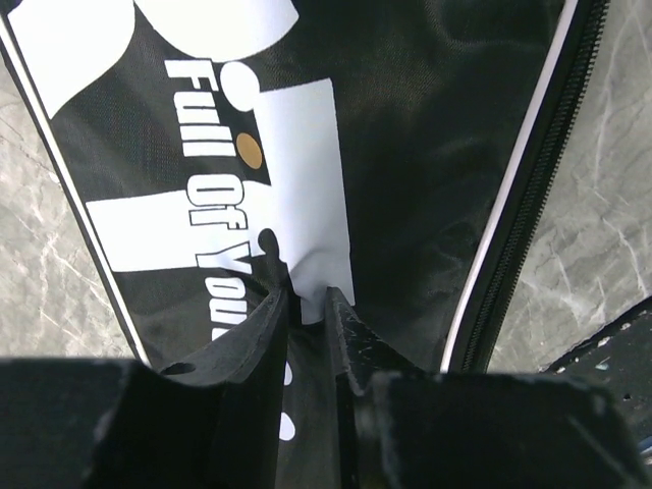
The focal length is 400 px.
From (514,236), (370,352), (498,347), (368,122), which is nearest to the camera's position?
(370,352)

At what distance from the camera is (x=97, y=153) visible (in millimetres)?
139

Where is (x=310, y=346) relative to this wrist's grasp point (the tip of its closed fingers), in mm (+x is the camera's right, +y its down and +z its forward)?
(0, 21, 7)

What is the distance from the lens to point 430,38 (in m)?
0.12

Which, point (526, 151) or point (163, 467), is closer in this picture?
point (163, 467)

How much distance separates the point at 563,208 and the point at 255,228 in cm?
11.3

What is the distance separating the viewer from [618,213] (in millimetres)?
145

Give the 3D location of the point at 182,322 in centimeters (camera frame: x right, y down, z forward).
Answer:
(-5.8, 3.1, 16.3)

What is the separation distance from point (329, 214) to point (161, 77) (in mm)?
69

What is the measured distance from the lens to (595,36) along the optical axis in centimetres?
12.1

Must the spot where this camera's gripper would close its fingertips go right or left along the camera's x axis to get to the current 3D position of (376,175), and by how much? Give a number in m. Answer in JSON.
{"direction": "right", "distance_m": 0.024}

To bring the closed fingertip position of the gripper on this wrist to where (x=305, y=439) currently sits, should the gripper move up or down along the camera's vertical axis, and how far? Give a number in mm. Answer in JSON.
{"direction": "down", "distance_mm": 69}

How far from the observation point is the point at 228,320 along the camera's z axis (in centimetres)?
15.7

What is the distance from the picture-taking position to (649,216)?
0.14 m

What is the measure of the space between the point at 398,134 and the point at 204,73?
0.211 ft

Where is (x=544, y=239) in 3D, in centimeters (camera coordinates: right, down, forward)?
(8.4, -0.3, 15.1)

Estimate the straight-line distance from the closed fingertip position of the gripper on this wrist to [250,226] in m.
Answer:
0.03

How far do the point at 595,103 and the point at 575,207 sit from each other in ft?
0.12

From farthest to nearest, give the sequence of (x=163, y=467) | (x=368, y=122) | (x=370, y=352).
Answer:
(x=368, y=122) > (x=370, y=352) > (x=163, y=467)

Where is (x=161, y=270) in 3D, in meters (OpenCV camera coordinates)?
(-0.063, 0.009, 0.153)

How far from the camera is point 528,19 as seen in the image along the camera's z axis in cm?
11.9

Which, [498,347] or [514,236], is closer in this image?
[514,236]

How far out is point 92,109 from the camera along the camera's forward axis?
13.3cm

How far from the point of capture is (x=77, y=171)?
14.4cm

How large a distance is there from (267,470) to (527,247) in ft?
0.40

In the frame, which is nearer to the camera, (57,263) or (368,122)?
(368,122)

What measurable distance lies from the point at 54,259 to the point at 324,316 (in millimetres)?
122
